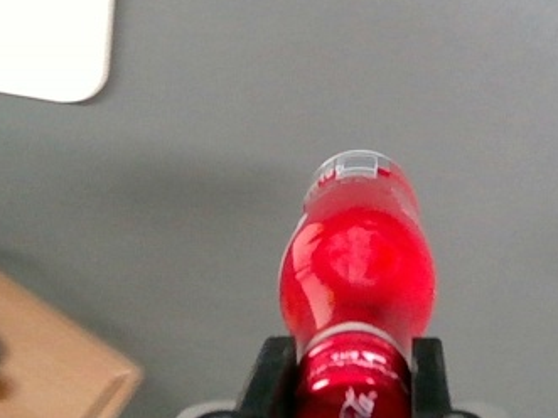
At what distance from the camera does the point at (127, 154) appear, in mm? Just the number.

616

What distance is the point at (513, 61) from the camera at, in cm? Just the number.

54.4

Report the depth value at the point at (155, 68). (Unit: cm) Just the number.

58.9

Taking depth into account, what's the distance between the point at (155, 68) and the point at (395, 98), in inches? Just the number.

8.4

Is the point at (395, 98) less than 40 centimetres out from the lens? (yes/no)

No

